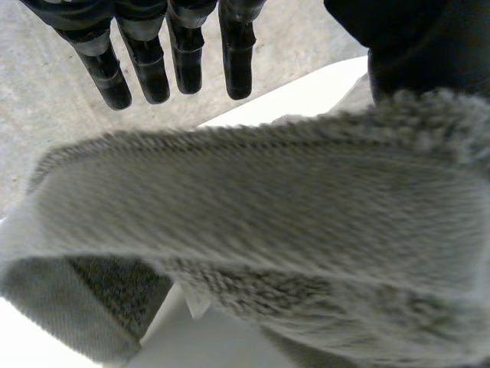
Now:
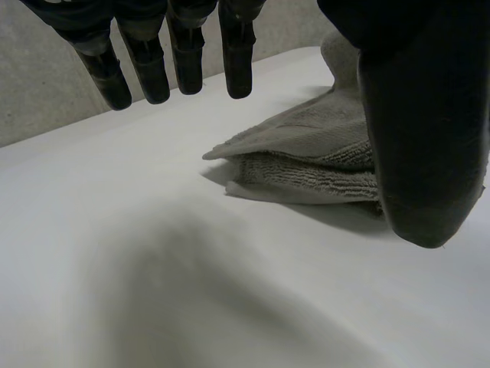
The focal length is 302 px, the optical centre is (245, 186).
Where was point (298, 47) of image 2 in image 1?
[330, 63]
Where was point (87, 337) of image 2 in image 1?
out of view
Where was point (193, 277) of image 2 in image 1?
out of view
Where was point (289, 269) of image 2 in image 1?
out of view
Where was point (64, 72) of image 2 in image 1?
[70, 126]
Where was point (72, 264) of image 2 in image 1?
out of view
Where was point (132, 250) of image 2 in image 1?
out of view
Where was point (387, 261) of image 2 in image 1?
out of view
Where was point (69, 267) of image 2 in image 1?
out of view
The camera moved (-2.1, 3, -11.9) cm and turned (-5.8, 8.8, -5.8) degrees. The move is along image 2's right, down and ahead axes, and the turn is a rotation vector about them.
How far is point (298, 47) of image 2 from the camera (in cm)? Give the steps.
Same point in image 1: (330, 63)
Lens distortion: small
Corrected for the turn = (330, 63) rotated by (5.8, -8.8, 5.8) degrees = (298, 38)
Parallax in y = 38 - 47 = -9 px, too small to triangulate
Estimated depth ≈ 96.7 cm
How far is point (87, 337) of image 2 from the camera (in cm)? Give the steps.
Same point in image 1: out of view, so can't triangulate
Estimated depth ≈ 19.2 cm
